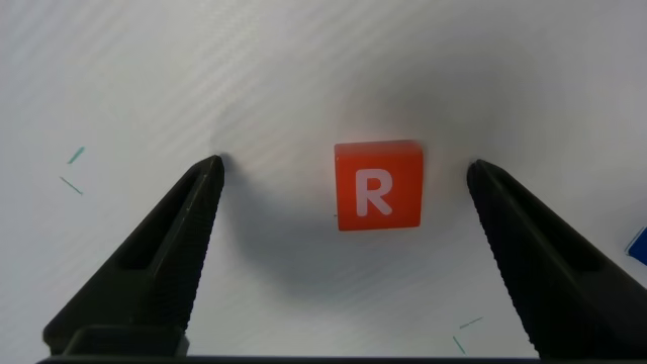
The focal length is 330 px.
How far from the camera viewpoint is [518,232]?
3.52 inches

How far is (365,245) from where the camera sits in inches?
5.29

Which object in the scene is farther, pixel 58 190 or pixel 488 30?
pixel 58 190

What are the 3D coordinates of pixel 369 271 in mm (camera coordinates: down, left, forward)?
(39, -22, 139)

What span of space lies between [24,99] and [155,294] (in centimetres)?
9.9

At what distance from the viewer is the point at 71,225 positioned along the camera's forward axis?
0.135 metres

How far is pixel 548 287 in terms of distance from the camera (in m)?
0.077

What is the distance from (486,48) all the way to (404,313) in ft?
0.369

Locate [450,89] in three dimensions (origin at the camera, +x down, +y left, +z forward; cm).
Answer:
(-3.1, -4.6, 11.1)

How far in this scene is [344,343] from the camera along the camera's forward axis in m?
0.154

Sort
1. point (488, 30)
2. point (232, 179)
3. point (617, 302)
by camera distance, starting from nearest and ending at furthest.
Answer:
1. point (617, 302)
2. point (488, 30)
3. point (232, 179)

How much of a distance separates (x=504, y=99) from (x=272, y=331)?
0.449 ft

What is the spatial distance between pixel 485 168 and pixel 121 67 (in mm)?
129

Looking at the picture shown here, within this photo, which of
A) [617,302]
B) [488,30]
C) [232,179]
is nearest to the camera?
[617,302]

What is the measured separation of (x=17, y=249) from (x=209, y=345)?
0.308ft

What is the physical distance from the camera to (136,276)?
0.239 ft

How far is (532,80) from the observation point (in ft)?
0.361

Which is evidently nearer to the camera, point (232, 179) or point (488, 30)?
point (488, 30)

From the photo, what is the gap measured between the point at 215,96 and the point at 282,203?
0.047 metres

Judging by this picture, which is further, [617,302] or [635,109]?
[635,109]

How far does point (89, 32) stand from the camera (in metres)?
0.108

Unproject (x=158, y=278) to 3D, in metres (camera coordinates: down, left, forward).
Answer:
(0.022, 0.036, 0.074)

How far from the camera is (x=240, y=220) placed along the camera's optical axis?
0.132 meters
